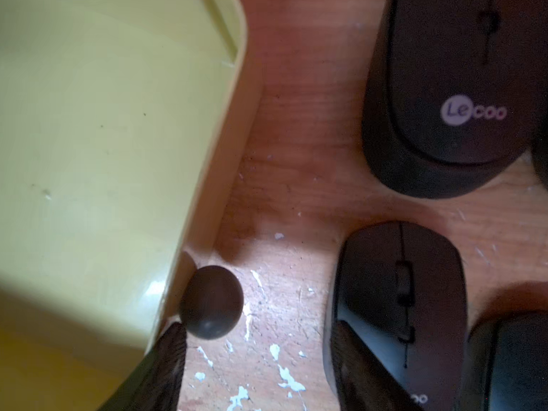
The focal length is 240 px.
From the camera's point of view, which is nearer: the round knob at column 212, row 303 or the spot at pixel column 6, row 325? The round knob at column 212, row 303
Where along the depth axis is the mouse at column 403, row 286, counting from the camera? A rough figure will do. Approx. 11 cm
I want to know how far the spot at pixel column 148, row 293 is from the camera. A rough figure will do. Approx. 14 cm
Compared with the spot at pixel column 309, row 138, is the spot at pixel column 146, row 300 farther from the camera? Yes
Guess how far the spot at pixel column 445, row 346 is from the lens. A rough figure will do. Approx. 11 cm
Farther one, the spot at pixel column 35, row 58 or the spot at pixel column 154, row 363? The spot at pixel column 35, row 58
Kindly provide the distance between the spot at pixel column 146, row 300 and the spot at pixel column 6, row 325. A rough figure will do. Approx. 10 cm
